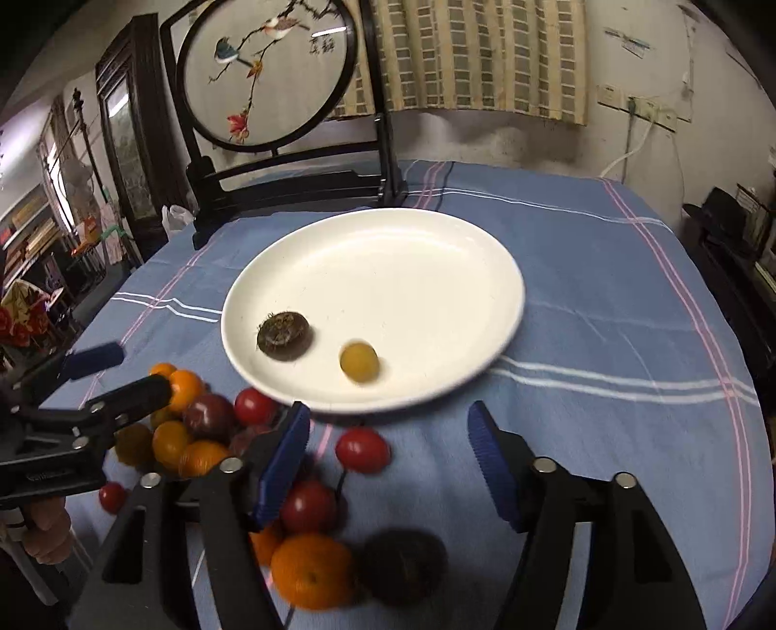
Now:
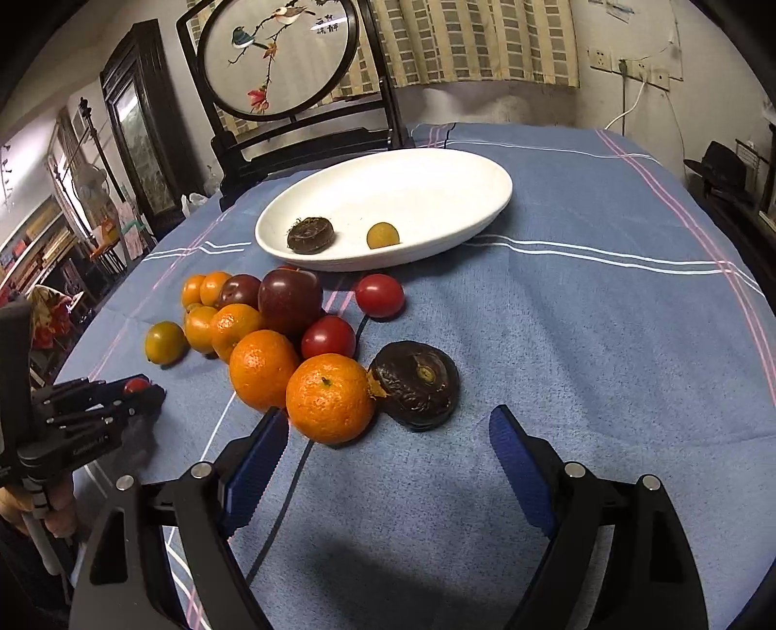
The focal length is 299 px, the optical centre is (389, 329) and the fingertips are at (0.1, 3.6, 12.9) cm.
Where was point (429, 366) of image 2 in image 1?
[416, 569]
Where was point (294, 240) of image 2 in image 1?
[264, 343]
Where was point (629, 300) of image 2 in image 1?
[626, 449]
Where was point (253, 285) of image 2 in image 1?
[223, 413]
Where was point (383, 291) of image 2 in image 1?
[365, 452]
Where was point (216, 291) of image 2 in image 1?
[183, 399]
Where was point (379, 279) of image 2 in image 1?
[360, 437]
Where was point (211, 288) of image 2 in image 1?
[179, 392]
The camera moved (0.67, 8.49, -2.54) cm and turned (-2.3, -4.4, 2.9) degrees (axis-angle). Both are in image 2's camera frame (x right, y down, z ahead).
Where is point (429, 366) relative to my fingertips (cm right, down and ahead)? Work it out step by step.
In image 1: (416, 569)
Lens distortion: too large to triangulate
Depth by eye ≈ 13.5 cm
Right of the camera = (x - centre x) × depth / focal length = (429 - 389) × 13.5 / 299 = 1.8 cm
Down from the camera = (y - centre y) × depth / focal length = (366 - 329) × 13.5 / 299 = 1.7 cm
From the fingertips = (right, down, depth) - fingertips = (1.8, 1.7, 13.5) - (0.1, 3.6, 12.9) = (1.7, -1.9, 0.6) cm
Between the fingers? maybe
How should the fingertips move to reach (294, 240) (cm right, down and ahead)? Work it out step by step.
In image 1: (264, 343)
Lens distortion: too large to triangulate
Depth by eye ≈ 24.3 cm
Right of the camera ≈ -8.3 cm
Down from the camera ≈ -7.8 cm
From the fingertips = (right, down, depth) - fingertips = (-8.3, -7.8, 24.3) - (0.1, 3.6, 12.9) = (-8.4, -11.4, 11.4) cm
Between the fingers? no
